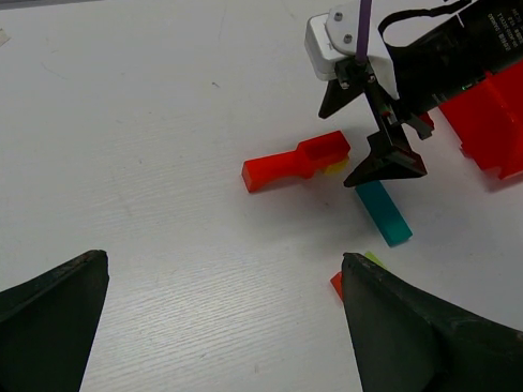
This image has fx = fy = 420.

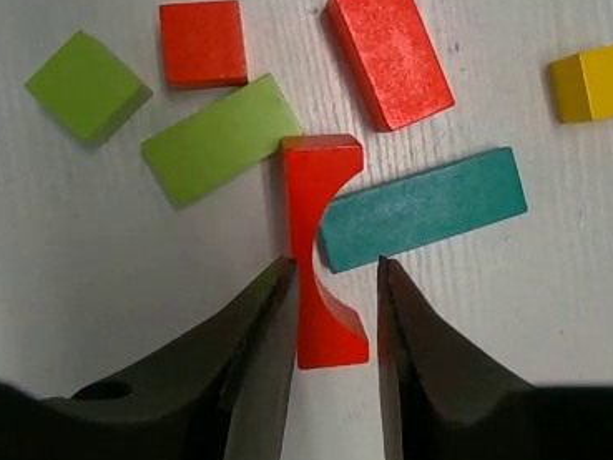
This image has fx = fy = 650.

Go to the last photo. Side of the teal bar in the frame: right.
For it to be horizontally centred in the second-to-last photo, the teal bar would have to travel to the left.
